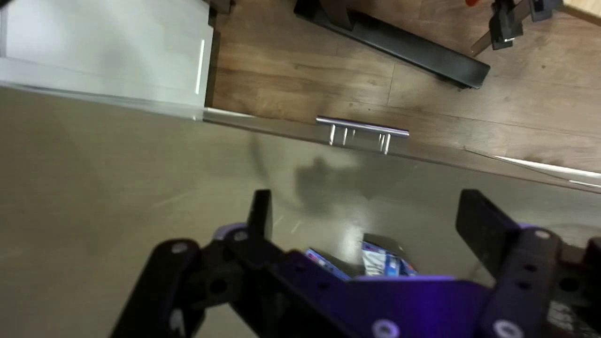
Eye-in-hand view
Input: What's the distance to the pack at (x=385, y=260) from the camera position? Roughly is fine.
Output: The distance between the lens and the pack at (x=385, y=260) is 13 inches.
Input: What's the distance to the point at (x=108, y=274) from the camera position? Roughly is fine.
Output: The distance between the lens and the point at (x=108, y=274) is 17 inches.
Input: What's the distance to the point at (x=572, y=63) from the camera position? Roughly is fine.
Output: The distance between the lens and the point at (x=572, y=63) is 41 inches.
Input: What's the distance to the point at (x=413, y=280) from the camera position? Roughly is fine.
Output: The distance between the lens and the point at (x=413, y=280) is 4 inches.
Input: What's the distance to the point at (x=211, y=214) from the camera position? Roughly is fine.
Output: The distance between the lens and the point at (x=211, y=214) is 16 inches.
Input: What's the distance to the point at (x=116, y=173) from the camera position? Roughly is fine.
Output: The distance between the lens and the point at (x=116, y=173) is 16 inches.
